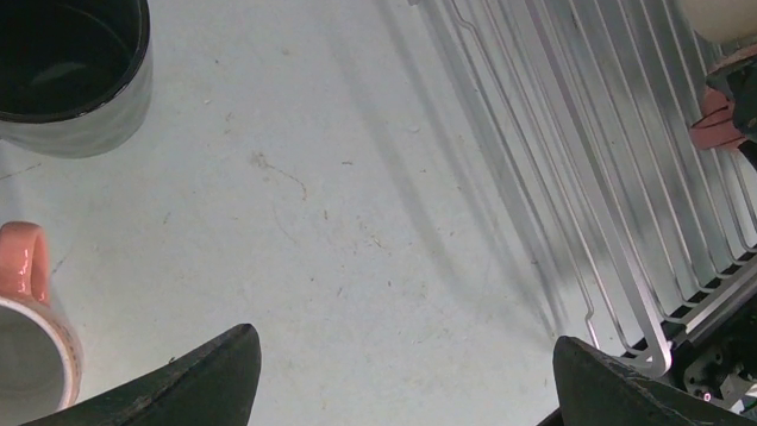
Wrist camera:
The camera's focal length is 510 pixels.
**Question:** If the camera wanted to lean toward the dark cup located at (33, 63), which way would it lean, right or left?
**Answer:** Left

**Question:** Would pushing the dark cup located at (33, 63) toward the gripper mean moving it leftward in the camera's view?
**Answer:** No

